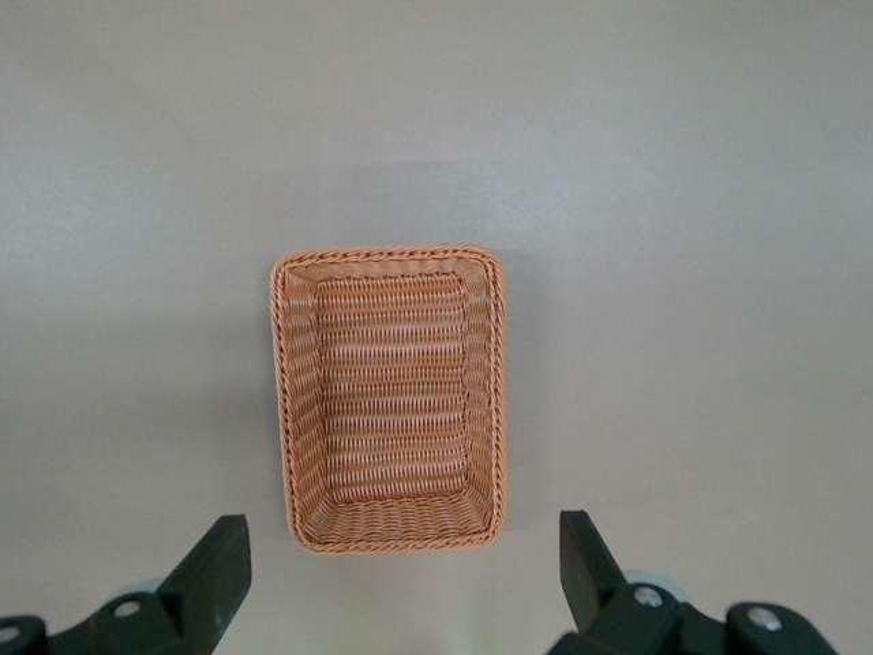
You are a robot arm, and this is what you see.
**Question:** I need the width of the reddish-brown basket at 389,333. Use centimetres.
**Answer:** 24.3 cm

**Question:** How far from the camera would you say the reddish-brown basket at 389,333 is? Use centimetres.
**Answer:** 61.6 cm

